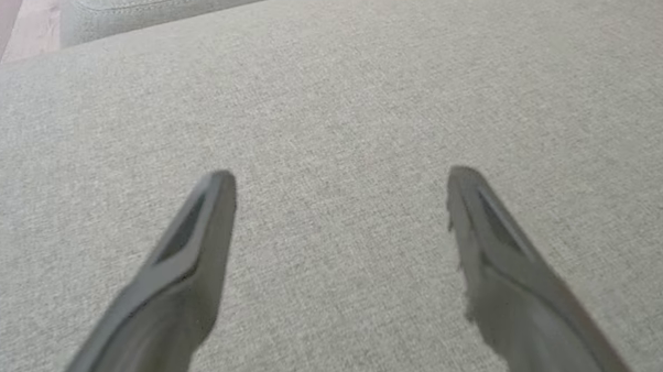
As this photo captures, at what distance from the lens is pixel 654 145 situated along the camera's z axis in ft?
0.832

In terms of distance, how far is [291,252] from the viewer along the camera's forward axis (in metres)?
0.223

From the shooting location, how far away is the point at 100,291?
215mm

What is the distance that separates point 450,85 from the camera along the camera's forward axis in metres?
0.299

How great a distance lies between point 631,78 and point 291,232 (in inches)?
8.30

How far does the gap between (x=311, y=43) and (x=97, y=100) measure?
14.0 centimetres

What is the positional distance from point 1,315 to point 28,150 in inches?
4.47

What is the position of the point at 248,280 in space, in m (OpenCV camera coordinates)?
(-0.032, 0.037, 0.216)

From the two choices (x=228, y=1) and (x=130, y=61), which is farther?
(x=228, y=1)

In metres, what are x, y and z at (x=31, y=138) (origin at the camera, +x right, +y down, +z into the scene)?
(-0.169, -0.027, 0.301)

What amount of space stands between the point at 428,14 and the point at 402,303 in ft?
0.799

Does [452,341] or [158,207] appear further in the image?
[158,207]

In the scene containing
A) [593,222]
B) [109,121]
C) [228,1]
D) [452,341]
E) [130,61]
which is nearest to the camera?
[452,341]

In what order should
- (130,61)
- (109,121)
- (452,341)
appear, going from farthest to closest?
(130,61)
(109,121)
(452,341)

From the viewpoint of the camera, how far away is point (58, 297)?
21.5 centimetres

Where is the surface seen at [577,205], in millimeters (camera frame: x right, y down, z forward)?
(106, 8, 230)

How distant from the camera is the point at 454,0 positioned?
394 millimetres

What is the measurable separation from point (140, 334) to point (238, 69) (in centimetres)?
28.5

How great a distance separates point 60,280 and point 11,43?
1.388 metres

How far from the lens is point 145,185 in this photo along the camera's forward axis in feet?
0.848

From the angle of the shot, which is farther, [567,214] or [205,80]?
[205,80]

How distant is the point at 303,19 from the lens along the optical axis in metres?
0.396

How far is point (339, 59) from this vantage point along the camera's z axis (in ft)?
1.092
